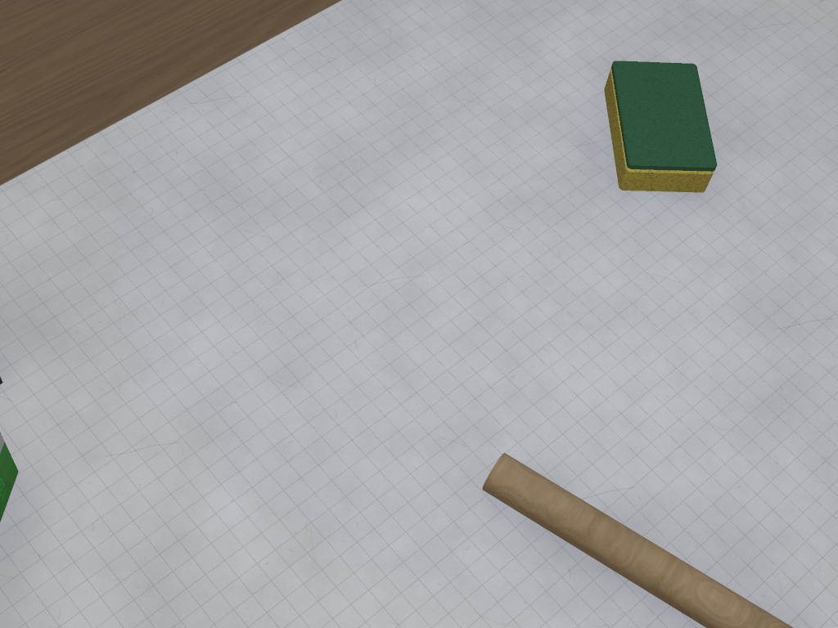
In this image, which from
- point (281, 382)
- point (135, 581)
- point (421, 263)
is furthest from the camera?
point (421, 263)

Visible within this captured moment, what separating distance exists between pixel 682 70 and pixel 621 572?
1.226ft

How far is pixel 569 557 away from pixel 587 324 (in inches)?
6.24

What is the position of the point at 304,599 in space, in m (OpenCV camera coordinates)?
(-0.063, 0.157, 0.667)

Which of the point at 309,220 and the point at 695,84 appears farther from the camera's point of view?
the point at 695,84

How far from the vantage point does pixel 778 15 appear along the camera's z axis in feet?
3.092

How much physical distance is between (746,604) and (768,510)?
77 mm

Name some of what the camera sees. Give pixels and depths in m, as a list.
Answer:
- sponge (659, 127): 0.830 m

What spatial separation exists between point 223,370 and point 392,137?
8.48 inches

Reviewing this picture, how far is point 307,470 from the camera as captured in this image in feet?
2.320

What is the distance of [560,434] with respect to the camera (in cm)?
73.4

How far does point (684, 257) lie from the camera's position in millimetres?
812

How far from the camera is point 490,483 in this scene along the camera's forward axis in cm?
69.2

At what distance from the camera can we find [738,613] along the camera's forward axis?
2.159 ft

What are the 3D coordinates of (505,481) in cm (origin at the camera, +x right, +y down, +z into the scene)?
(4.9, 9.5, 68.9)

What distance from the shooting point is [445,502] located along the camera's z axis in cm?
70.4

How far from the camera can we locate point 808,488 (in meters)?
0.730

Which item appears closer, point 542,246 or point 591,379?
point 591,379
